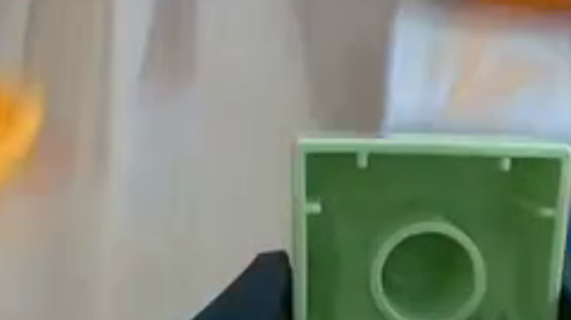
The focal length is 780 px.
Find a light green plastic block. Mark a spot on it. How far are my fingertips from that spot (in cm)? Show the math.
Where the fingertips would meet: pixel (427, 293), depth ≈ 10.9 cm
Light green plastic block: pixel (428, 275), depth ≈ 9.2 cm
Ahead = object depth - fingertip depth = 9.2 - 10.9 = -1.7 cm
Right of the fingertips ≈ -0.1 cm
Down from the fingertips ≈ -0.5 cm
Total distance = √(ahead² + right² + down²) = √((-1.7)² + (-0.1)² + (-0.5)²) = 1.8 cm
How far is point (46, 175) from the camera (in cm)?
34.7
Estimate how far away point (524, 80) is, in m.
0.37
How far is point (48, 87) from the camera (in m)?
0.37
